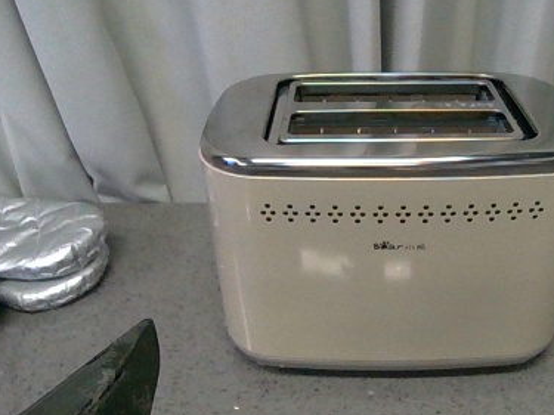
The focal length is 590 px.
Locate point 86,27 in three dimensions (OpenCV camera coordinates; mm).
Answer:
(-173, -165, 557)

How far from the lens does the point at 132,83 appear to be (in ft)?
2.032

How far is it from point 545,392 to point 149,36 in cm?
48.5

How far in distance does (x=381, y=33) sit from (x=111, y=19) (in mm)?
263

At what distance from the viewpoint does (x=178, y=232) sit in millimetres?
611

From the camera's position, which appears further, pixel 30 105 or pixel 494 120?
pixel 30 105

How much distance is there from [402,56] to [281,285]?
0.967 feet

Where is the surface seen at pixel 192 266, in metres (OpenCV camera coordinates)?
(-0.077, 0.055, 0.561)

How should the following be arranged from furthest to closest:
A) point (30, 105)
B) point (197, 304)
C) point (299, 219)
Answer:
1. point (30, 105)
2. point (197, 304)
3. point (299, 219)

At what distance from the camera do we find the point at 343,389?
1.380ft

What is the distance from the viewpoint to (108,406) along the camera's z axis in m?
0.084

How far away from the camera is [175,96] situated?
63.3 centimetres

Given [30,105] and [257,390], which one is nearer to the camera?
[257,390]

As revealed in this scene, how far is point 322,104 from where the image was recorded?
40.6 centimetres

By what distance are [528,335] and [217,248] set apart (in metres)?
0.222

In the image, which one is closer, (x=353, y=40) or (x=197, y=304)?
(x=197, y=304)

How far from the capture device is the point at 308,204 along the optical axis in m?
0.346

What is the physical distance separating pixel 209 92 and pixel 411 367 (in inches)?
13.12

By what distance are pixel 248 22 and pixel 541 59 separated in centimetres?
28.1

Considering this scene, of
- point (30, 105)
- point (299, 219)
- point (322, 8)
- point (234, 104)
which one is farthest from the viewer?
point (30, 105)

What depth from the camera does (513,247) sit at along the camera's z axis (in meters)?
0.352

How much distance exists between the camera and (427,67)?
0.575 meters

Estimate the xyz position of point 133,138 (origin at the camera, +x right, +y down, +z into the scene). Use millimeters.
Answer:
(-147, -72, 628)
